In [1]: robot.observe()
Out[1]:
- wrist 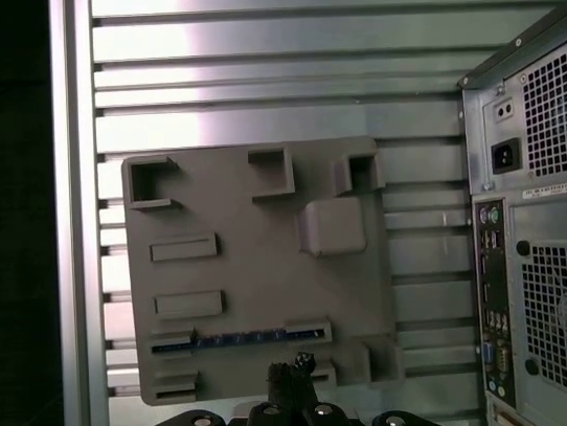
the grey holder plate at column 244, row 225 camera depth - 34.7 cm
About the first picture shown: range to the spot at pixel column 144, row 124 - 35.3 cm
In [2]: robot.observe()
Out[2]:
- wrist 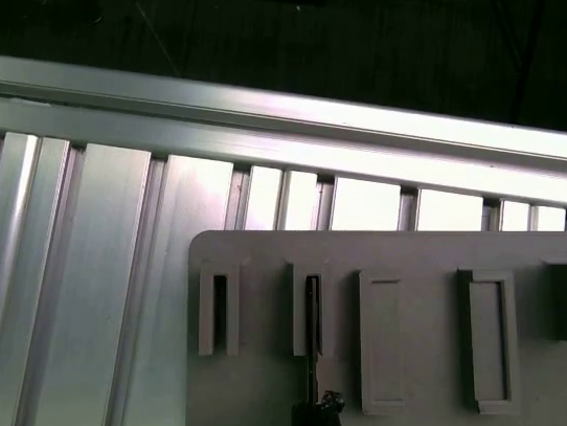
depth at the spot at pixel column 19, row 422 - 17.5 cm
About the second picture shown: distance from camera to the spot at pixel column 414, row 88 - 108.2 cm
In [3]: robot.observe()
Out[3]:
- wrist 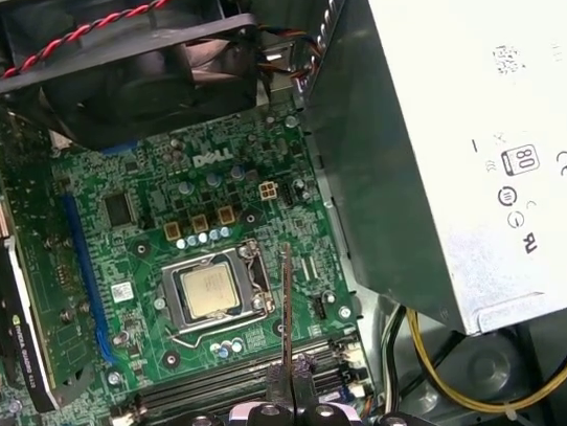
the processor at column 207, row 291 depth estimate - 26.7 cm
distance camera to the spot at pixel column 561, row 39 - 14.5 cm
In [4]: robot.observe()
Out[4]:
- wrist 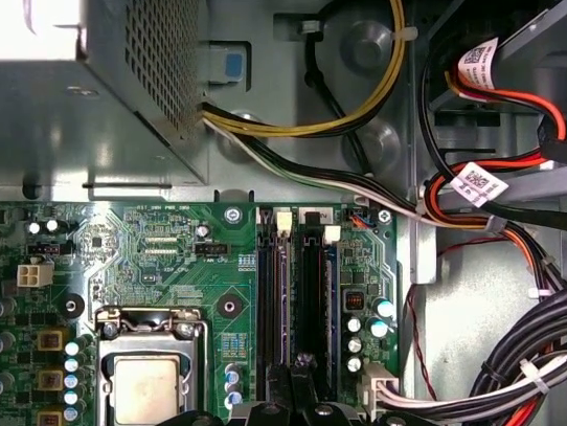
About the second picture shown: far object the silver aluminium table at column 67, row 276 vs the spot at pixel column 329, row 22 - The spot at pixel column 329, row 22
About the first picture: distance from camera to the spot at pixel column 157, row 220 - 34.2 cm
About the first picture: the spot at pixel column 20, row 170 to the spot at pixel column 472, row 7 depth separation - 76.7 cm
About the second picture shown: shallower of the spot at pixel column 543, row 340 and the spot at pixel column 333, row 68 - The spot at pixel column 543, row 340
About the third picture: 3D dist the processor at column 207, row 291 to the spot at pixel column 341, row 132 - 13.1 cm
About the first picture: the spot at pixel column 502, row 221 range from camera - 31.3 cm
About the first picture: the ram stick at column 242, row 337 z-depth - 32.9 cm
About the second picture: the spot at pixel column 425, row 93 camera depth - 108.2 cm
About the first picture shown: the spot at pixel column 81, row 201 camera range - 34.6 cm
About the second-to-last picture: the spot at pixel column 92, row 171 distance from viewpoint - 27.2 cm
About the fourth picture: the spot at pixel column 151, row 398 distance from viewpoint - 18.6 cm
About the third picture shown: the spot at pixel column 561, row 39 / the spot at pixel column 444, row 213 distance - 7.3 cm
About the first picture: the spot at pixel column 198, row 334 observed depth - 33.8 cm
